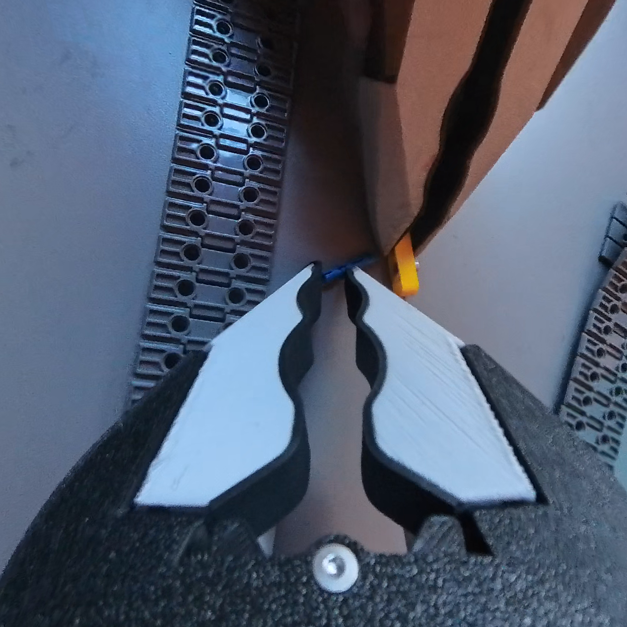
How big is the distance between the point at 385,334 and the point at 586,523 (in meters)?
0.054

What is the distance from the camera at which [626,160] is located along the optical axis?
0.676 feet

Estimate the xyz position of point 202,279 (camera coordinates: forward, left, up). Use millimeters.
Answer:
(139, 37, 11)

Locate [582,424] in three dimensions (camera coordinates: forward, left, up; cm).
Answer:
(17.1, -12.1, -5.0)

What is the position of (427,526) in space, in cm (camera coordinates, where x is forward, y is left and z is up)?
(5.9, -1.7, -3.2)

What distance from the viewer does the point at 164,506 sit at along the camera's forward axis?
0.212 ft

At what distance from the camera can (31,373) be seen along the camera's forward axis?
127 mm

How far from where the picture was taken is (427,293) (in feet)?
0.544

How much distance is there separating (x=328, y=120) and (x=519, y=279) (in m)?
0.111

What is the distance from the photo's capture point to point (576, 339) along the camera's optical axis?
0.605 feet

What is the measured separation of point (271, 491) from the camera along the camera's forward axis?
0.069 meters

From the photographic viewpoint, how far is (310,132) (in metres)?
0.159

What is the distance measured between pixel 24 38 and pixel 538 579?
193 mm

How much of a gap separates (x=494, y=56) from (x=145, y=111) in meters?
0.116

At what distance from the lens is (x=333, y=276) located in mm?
151

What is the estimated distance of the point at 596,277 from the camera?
0.629 ft
